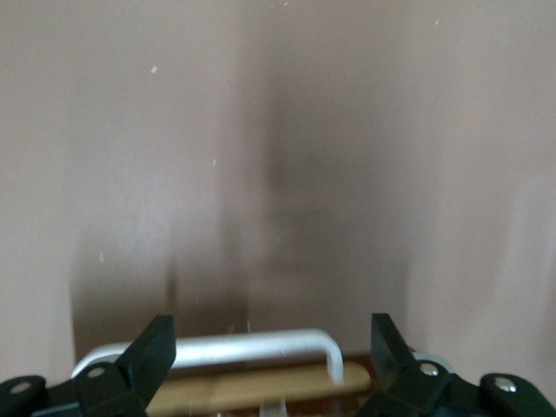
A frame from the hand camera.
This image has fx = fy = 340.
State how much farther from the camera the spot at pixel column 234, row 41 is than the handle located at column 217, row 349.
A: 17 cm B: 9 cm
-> B
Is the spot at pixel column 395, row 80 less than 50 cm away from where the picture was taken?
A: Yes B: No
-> A
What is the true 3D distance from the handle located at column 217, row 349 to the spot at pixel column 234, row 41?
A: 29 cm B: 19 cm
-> A
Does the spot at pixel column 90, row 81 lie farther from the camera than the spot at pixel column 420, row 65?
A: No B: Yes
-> A
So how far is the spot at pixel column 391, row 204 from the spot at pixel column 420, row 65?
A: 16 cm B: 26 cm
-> A
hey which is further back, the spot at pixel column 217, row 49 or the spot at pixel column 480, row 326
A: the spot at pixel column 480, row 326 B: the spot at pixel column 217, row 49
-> A
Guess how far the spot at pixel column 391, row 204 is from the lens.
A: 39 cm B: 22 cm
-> A
